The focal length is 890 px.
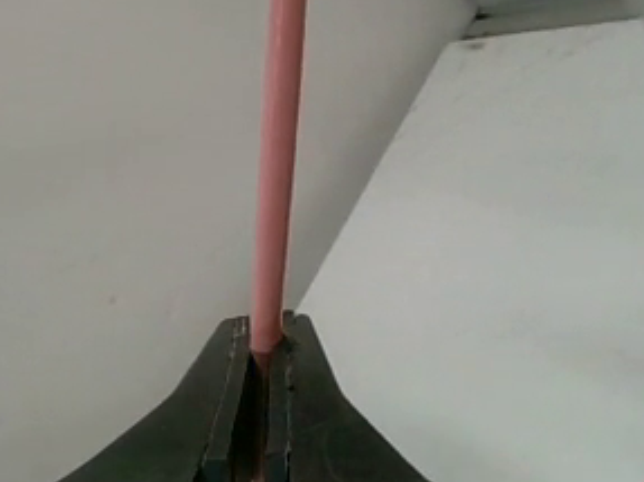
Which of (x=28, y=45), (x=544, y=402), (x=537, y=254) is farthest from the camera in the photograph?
(x=28, y=45)

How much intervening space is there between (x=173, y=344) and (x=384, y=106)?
33.3 centimetres

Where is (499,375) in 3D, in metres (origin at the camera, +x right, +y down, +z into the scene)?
(0.124, 0.094, 0.626)

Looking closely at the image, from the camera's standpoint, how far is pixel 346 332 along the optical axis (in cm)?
80.2

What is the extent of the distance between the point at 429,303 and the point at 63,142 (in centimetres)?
36.9

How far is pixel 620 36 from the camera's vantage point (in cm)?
72.2

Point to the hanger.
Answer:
(277, 77)

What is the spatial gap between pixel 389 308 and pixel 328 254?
148 mm

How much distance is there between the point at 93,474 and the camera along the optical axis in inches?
3.31

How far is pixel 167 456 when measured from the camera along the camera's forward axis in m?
0.087

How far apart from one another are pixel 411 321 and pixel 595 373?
0.657ft

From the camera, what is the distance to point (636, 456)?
50.9 centimetres

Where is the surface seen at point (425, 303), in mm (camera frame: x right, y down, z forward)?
(85, 51, 735)

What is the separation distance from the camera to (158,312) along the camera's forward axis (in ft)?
2.938

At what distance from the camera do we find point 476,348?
65.9 centimetres

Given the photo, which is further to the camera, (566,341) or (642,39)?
(642,39)

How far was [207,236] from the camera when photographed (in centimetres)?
89.9

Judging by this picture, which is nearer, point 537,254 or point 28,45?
point 537,254
